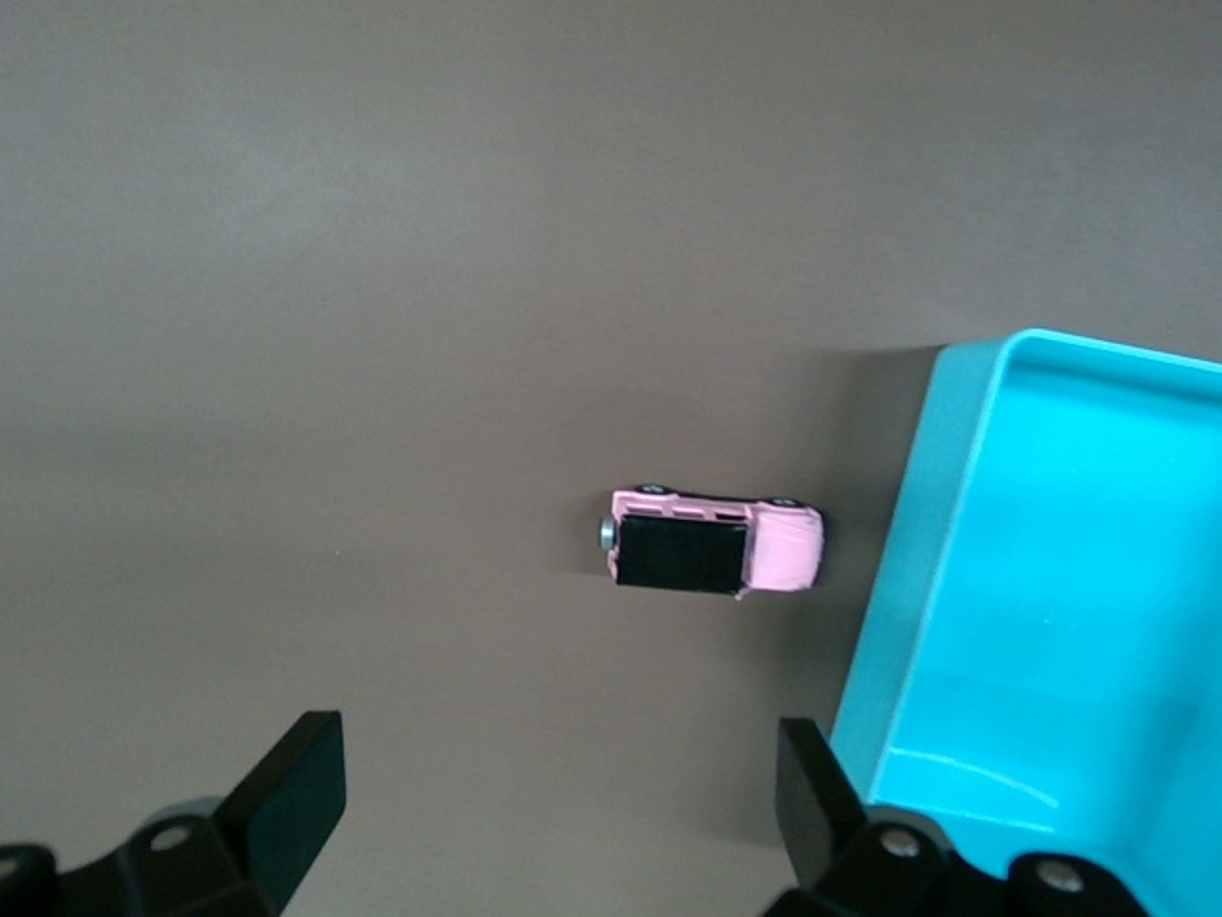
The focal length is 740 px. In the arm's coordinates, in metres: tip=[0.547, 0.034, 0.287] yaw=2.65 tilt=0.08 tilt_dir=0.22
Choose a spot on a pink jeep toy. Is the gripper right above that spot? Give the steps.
Pink jeep toy: at (669, 539)
Where the gripper would land: (618, 496)
Error right in the picture ≈ 0.027 m
Error up in the picture ≈ -0.020 m
Picture right, in the arm's axes = (cos(yaw), sin(yaw)) = (cos(2.65), sin(2.65)) = (-0.882, 0.472)
Picture up, in the arm's axes = (-sin(yaw), cos(yaw)) = (-0.472, -0.882)
Move = error right × picture right + error up × picture up = 0.027 × (-0.882, 0.472) + (-0.020) × (-0.472, -0.882) = (-0.014, 0.030) m
Target = tip + move = (0.547, 0.034) + (-0.014, 0.030) = (0.533, 0.064) m
Length of the move = √((-0.014)² + 0.030²) = 0.033 m
Lined up (within 0.02 m)? 0.033 ≥ 0.02, so no
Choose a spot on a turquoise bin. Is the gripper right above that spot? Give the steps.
Turquoise bin: at (1033, 702)
Where the gripper would land: (618, 496)
Error right in the picture ≈ 0.248 m
Error up in the picture ≈ -0.132 m
Picture right, in the arm's axes = (cos(yaw), sin(yaw)) = (cos(2.65), sin(2.65)) = (-0.882, 0.472)
Picture up, in the arm's axes = (-sin(yaw), cos(yaw)) = (-0.472, -0.882)
Move = error right × picture right + error up × picture up = 0.248 × (-0.882, 0.472) + (-0.132) × (-0.472, -0.882) = (-0.156, 0.233) m
Target = tip + move = (0.547, 0.034) + (-0.156, 0.233) = (0.391, 0.267) m
Length of the move = √((-0.156)² + 0.233²) = 0.280 m
Lined up (within 0.02 m)? 0.280 ≥ 0.02, so no
